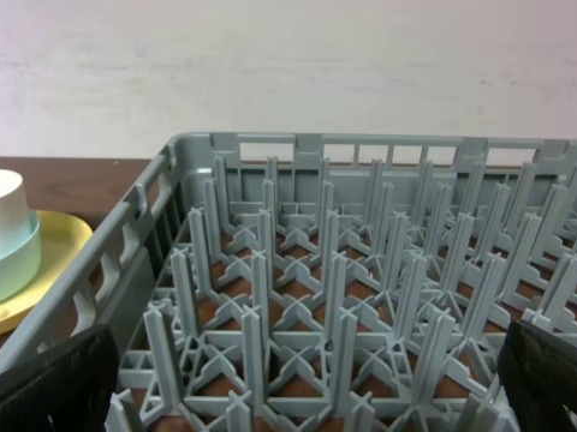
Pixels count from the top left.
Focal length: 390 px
### What is the distance between the camera and the surface at (53, 366)? In inches, please. Number only.
2.9

### What distance is the surface at (416, 245) from the camera at? In inches, please. Number only.
16.4

### Looking at this photo, what's the depth of the surface at (42, 138)? In inches, please. Number only.
23.8

### Tell me how far into the scene the surface at (225, 331) sits, measured from the camera. In inches, please. Number only.
11.7

### Please tell me the depth of the surface at (23, 306) as seen from the camera. In inches, please. Number only.
13.1

### How far is the surface at (494, 375) from me, looking through this camera? In inches, please. Number only.
10.7

### How far apart are the surface at (53, 366) and the surface at (416, 245) in real space, point to point? In inches, please. Number only.
15.3

